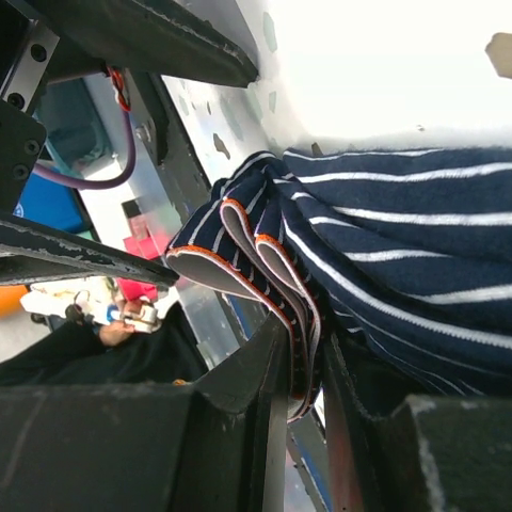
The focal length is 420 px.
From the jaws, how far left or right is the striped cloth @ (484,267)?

It comes to 2.8 cm to the right.

